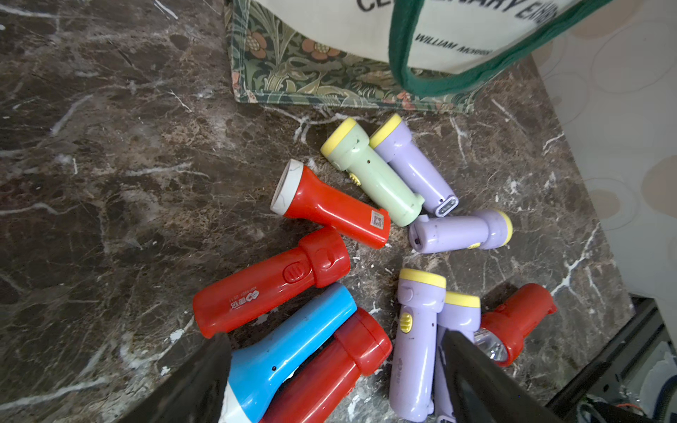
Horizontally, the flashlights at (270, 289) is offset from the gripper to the left.
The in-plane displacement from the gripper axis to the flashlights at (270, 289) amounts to 4.9 centimetres to the left and 4.2 centimetres down.
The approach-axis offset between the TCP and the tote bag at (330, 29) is 14.4 centimetres.
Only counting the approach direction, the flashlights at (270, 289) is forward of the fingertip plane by 7.3 centimetres.
